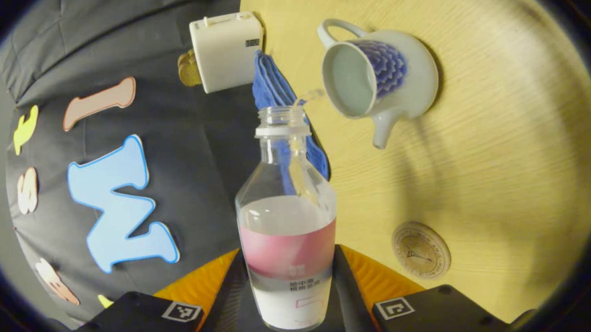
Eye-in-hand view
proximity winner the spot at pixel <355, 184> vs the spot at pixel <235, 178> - the spot at pixel <355, 184>
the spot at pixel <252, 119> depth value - 53cm
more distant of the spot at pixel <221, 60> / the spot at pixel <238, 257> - the spot at pixel <221, 60>
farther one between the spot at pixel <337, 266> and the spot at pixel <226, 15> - the spot at pixel <226, 15>
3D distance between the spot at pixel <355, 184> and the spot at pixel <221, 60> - 41cm
